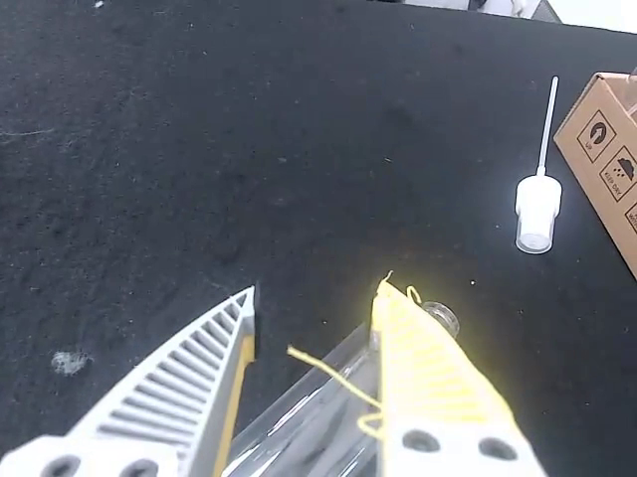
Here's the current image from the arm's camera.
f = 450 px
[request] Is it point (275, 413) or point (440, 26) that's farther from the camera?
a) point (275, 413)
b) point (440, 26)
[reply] b
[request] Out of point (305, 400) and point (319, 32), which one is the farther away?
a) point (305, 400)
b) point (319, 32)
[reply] b
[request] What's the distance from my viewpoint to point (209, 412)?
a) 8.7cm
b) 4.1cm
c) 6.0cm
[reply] a
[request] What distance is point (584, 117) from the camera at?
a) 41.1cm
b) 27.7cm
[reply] b
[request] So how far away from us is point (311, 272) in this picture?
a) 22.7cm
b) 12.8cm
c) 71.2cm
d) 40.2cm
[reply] a
